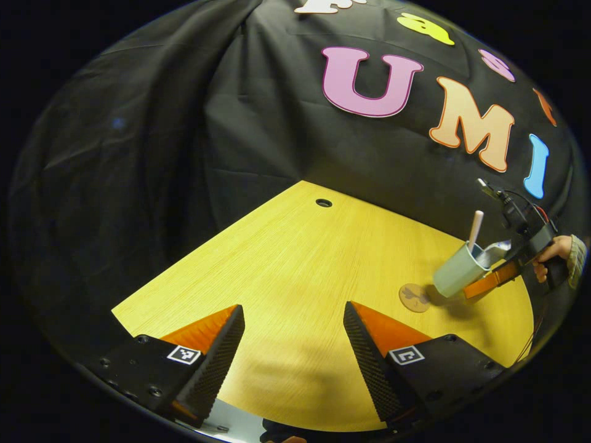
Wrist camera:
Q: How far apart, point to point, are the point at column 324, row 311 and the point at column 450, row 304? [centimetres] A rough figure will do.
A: around 31 cm
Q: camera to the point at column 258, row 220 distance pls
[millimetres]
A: around 498 mm
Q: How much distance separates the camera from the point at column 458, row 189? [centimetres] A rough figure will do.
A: around 51 cm
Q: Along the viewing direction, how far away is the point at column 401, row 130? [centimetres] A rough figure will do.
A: around 50 cm
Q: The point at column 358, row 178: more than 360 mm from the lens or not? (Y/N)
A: Y
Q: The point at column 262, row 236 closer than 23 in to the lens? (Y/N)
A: Y
